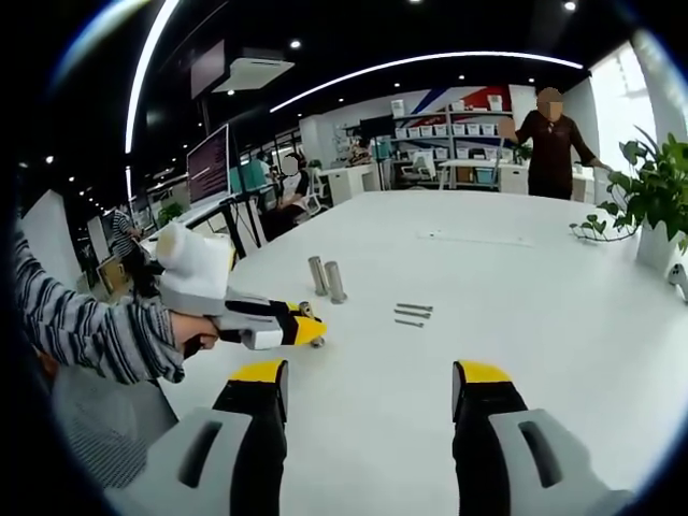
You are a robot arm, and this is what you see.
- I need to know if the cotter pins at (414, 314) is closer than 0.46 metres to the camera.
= yes
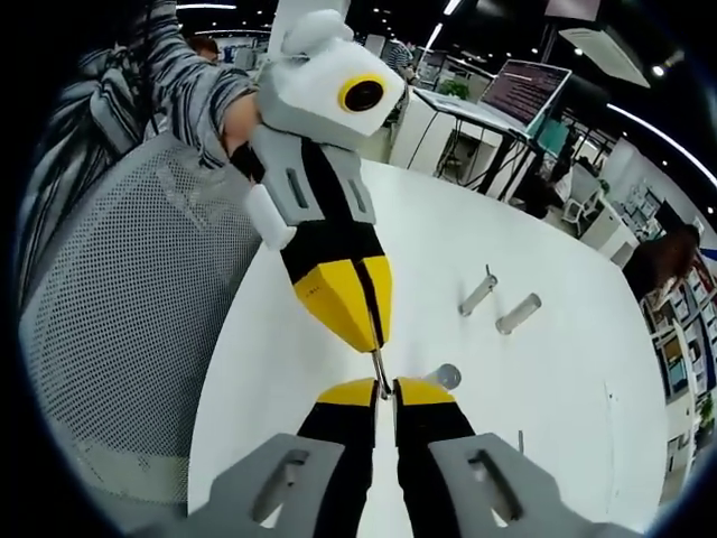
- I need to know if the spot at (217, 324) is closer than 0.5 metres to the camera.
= yes
